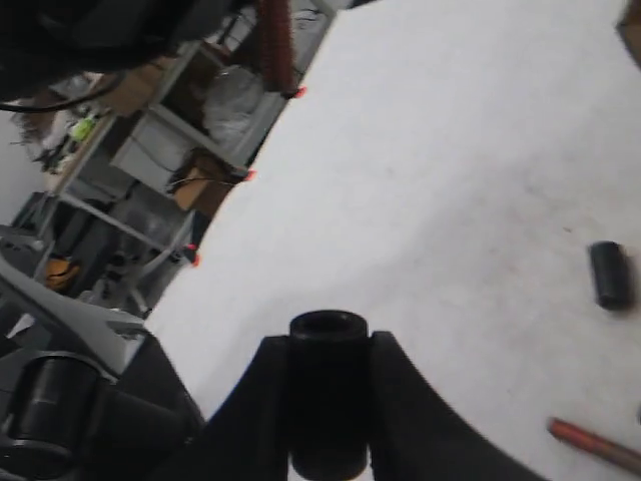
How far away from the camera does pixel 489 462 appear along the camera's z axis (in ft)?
0.221

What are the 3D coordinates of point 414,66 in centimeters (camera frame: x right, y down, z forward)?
(9.9, -17.3, 55.8)

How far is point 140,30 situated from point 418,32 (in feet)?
1.627

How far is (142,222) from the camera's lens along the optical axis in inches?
134.14

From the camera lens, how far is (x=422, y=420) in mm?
79

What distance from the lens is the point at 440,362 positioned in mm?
335

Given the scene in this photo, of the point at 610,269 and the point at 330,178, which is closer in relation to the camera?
the point at 610,269

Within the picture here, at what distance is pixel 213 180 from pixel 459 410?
2.504 m

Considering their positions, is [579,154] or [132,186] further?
[132,186]

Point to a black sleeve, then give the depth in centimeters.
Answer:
(328, 396), 10.2 centimeters

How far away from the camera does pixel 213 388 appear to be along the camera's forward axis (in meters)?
0.521

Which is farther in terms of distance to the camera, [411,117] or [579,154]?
[411,117]

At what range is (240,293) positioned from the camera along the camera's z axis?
58.5 cm

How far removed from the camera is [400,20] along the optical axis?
65.0 centimetres

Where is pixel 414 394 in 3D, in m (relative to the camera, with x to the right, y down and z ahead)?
(0.015, 0.031, 0.087)

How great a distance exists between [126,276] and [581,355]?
2643 mm

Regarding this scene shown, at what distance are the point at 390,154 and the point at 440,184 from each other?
0.093 m

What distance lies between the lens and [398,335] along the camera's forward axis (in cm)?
37.4
